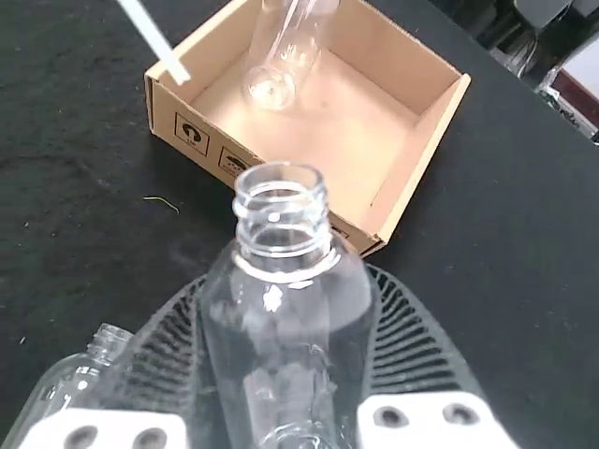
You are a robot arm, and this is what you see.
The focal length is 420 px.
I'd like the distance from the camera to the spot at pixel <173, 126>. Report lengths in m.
roughly 0.254 metres
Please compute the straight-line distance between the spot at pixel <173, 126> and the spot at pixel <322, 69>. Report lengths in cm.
roughly 14.1 centimetres
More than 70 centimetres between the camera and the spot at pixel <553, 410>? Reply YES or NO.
NO
